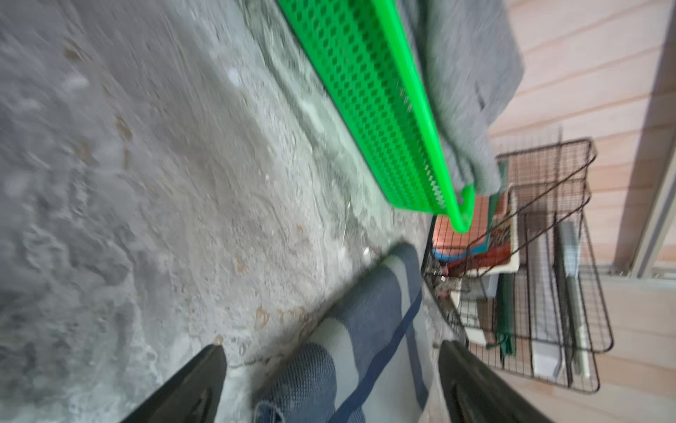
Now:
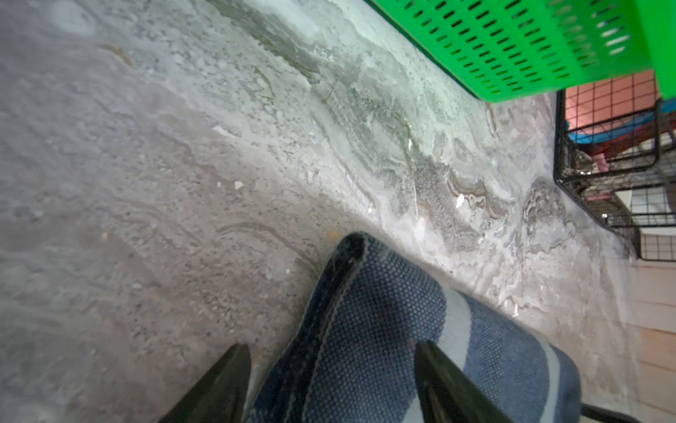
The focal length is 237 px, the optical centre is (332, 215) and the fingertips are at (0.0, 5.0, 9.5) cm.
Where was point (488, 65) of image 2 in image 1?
[394, 185]
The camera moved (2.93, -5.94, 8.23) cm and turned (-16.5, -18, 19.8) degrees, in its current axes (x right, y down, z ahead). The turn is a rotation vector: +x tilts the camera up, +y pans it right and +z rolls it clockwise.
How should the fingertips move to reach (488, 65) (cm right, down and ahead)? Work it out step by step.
Same point in image 1: (394, 185)
Lens distortion: small
Without the rotation = (394, 185) rotated by (16.5, 18, -19.8) degrees = (463, 61)
Shift in x = 463 - 488 = -25 px
Pixels from centre = 463 - 332 = 131 px
Depth = (focal length * move right - pixels from centre * move ahead) / shift = (237 * 2.93 - 131 * 8.23) / (-25) = (694.41 - 1078.13) / (-25) = -383.72 / (-25) = 15.3 cm
Right of the camera: about 10.1 cm
Down from the camera: about -9.1 cm
From the fingertips = (right, down, depth) - fingertips = (10.1, -9.1, 15.3) - (0.0, 5.0, 9.5) = (10.1, -14.1, 5.8) cm
Is that point where the fingertips would close? no
